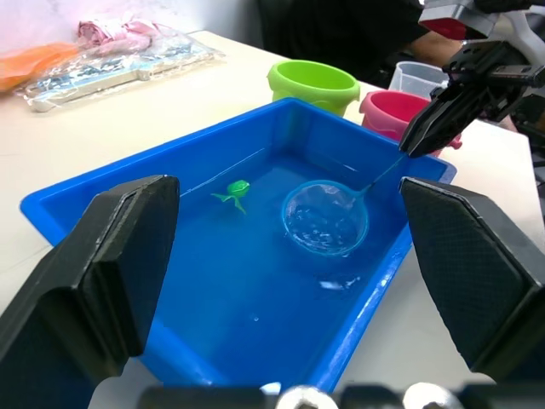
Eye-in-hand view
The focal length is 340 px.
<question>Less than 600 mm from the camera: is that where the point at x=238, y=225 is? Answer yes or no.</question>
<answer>Yes</answer>
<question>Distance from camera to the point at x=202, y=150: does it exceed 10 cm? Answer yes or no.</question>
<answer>Yes</answer>
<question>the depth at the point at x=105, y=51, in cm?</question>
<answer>Roughly 54.1 cm.</answer>
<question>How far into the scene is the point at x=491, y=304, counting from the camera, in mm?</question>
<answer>Depth: 62 mm.</answer>
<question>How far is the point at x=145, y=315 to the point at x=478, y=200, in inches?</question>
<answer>It's about 3.0 in.</answer>
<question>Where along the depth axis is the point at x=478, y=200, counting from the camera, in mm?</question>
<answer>Roughly 71 mm from the viewpoint.</answer>
